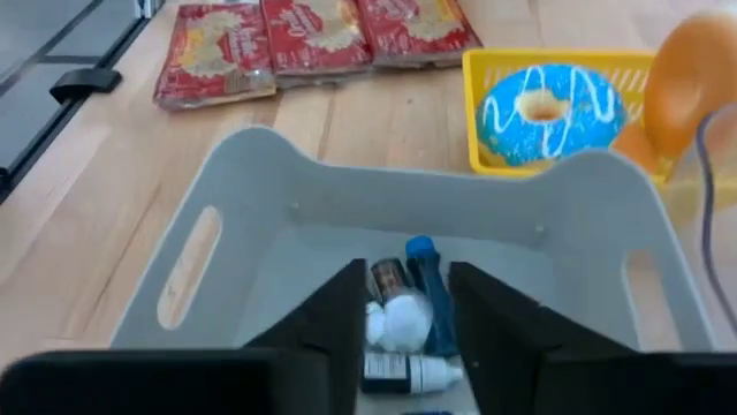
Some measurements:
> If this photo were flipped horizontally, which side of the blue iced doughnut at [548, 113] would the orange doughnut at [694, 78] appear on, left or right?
left
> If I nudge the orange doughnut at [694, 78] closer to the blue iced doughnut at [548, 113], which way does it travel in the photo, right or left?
left
